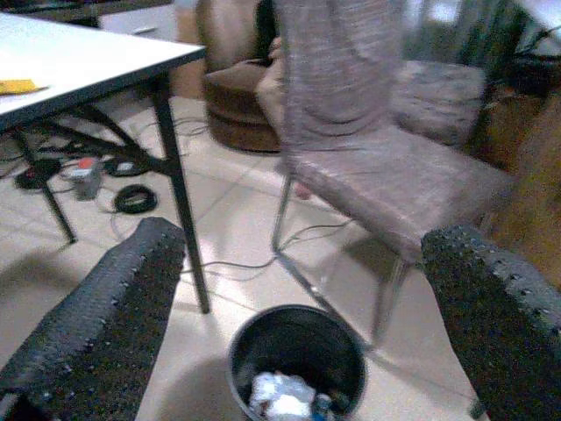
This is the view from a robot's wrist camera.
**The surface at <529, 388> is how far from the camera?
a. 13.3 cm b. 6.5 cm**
b

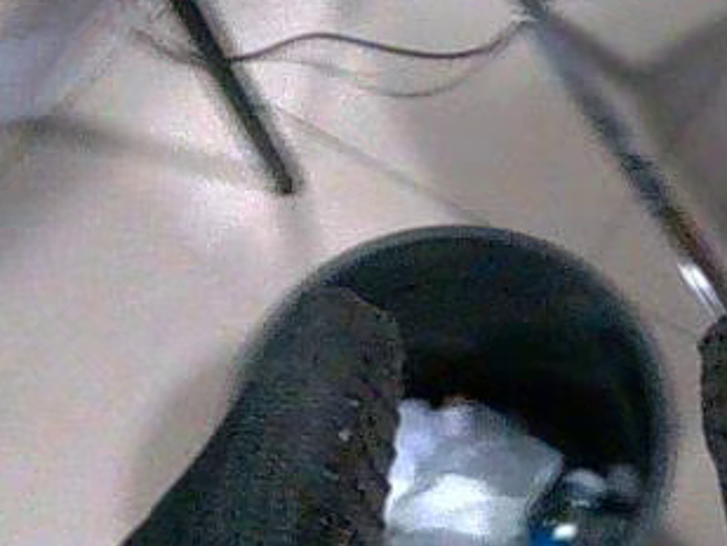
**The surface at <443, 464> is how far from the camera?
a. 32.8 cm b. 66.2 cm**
b

